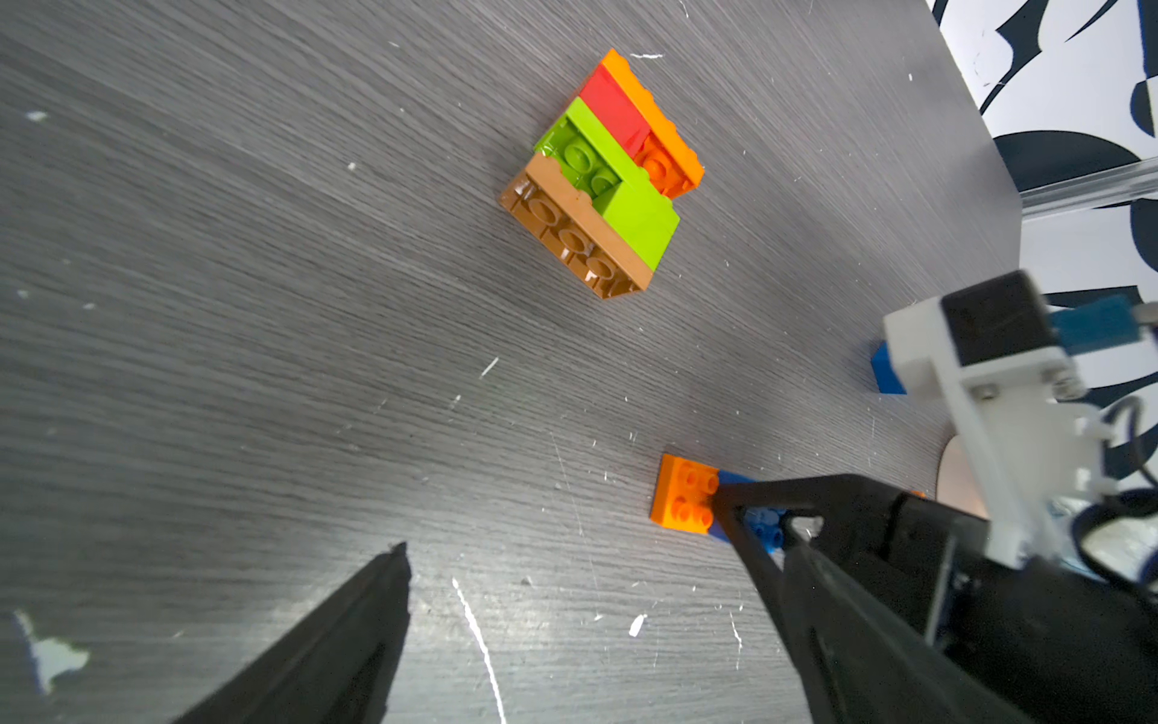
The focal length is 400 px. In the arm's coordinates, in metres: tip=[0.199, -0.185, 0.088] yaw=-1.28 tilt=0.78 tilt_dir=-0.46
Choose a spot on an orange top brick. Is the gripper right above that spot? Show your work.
Orange top brick: pixel (673, 167)
Going straight down, the gripper lands at: (478, 501)
Offset right in the picture ≈ 0.078 m
Offset up in the picture ≈ 0.134 m
Picture right, in the arm's axes = (cos(yaw), sin(yaw)) = (cos(-1.28), sin(-1.28)) = (0.287, -0.958)
Picture up, in the arm's axes = (-sin(yaw), cos(yaw)) = (0.958, 0.287)
Move = offset right × picture right + offset up × picture up = 0.078 × (0.287, -0.958) + 0.134 × (0.958, 0.287) = (0.151, -0.036) m
Target = tip + move = (0.199, -0.185) + (0.151, -0.036) = (0.350, -0.221) m
Length of the move = √(0.151² + (-0.036)²) = 0.155 m
Lined up (within 0.02 m)? 0.155 ≥ 0.02, so no
